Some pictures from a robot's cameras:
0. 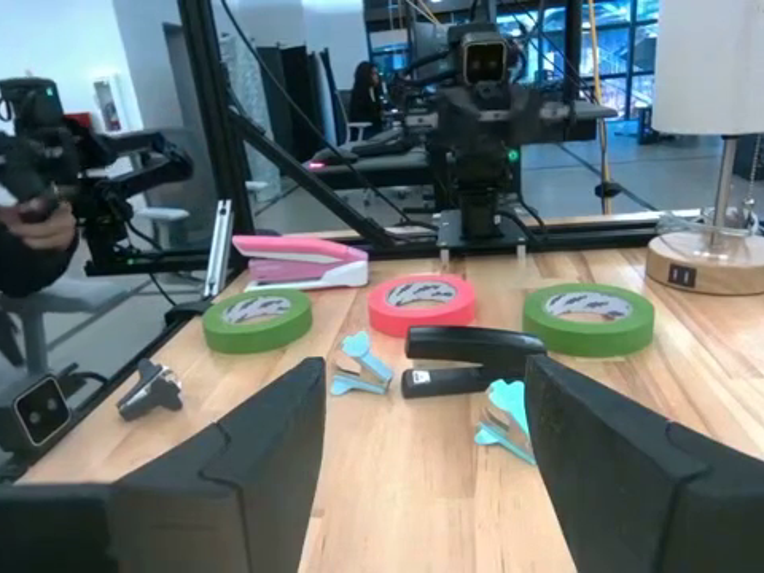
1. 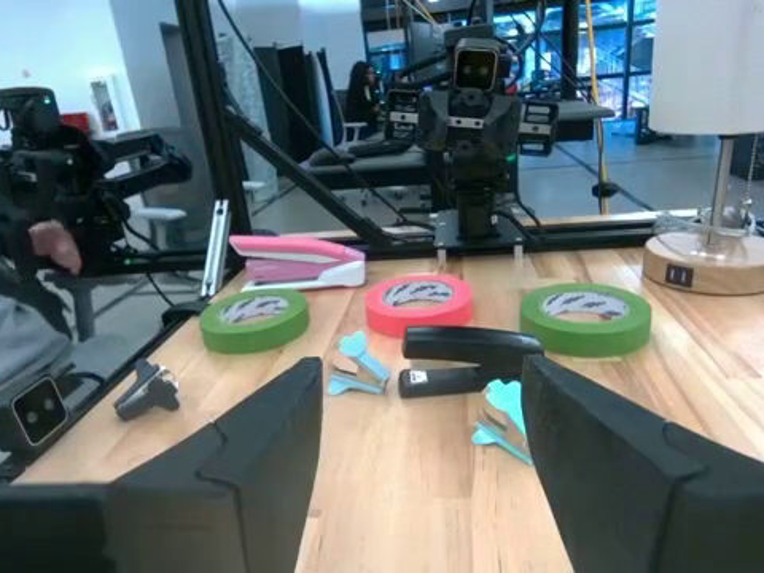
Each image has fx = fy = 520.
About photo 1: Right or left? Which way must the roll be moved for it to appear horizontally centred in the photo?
left
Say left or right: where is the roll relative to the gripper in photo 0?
right
